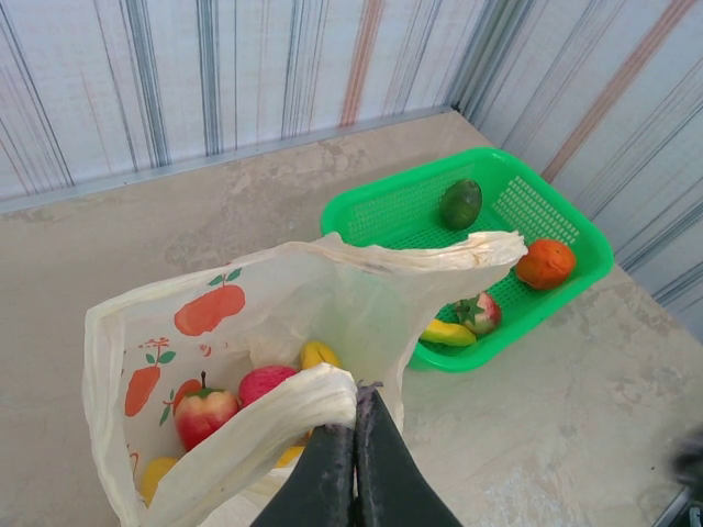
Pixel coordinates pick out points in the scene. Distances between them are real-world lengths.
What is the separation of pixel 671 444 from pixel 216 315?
590 millimetres

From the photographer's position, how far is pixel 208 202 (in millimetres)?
621

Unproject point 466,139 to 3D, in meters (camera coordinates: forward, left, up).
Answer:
(0.863, -0.241, 0.244)

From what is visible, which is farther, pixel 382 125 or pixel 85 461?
pixel 382 125

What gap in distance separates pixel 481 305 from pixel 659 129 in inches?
17.20

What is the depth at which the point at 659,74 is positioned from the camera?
0.646m

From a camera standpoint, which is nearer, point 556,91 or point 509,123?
point 556,91

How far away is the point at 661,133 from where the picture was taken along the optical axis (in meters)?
0.669

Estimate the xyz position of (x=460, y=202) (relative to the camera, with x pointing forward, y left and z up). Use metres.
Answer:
(0.641, -0.170, 0.087)

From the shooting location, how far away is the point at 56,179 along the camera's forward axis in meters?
0.593

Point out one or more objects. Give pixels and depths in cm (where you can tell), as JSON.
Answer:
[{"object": "red apple", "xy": [203, 414], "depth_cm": 40.1}, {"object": "strawberry", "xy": [480, 313], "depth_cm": 54.1}, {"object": "avocado", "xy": [461, 203], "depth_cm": 64.0}, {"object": "banana", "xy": [447, 333], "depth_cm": 53.3}, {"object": "pink fruit", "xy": [267, 384]}]

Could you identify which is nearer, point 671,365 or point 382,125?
point 671,365

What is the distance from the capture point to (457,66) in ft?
2.880

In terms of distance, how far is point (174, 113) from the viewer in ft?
2.022

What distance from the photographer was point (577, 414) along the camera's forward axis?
54.1 cm

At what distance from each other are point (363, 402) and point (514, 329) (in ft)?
1.442

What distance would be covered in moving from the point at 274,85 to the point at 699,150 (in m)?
0.655

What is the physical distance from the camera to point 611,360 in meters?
0.604
